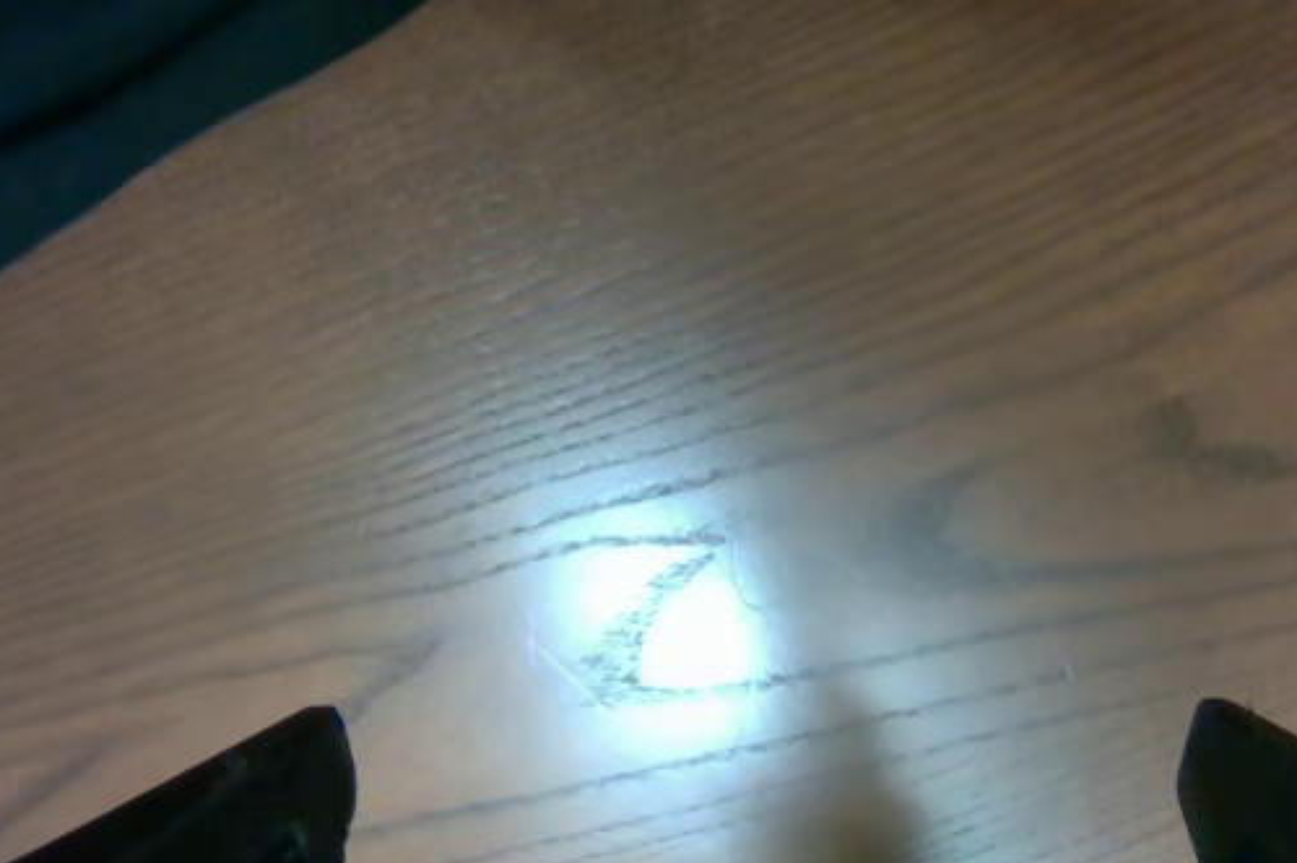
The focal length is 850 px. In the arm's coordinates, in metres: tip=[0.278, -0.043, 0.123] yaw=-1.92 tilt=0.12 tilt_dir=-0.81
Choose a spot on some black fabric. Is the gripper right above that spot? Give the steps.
Black fabric: at (81, 81)
Where the gripper would land: (734, 435)
Gap right in the picture ≈ -0.146 m
Gap up in the picture ≈ 0.085 m
Picture right, in the arm's axes = (cos(yaw), sin(yaw)) = (cos(-1.92), sin(-1.92)) = (-0.342, -0.940)
Picture up, in the arm's axes = (-sin(yaw), cos(yaw)) = (0.940, -0.342)
Move = gap right × picture right + gap up × picture up = -0.146 × (-0.342, -0.940) + 0.085 × (0.940, -0.342) = (0.130, 0.108) m
Goal = tip + move = (0.278, -0.043) + (0.130, 0.108) = (0.408, 0.065) m
Length of the move = √(0.130² + 0.108²) = 0.169 m
Lined up (within 0.02 m)? 0.169 ≥ 0.02, so no
